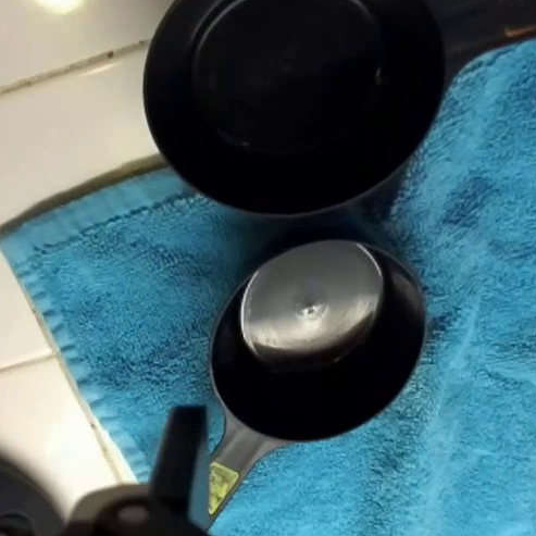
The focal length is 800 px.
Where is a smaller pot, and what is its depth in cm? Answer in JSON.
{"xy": [320, 324], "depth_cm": 34.5}
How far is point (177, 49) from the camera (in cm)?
27.5
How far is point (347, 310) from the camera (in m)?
0.343
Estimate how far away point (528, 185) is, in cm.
32.5
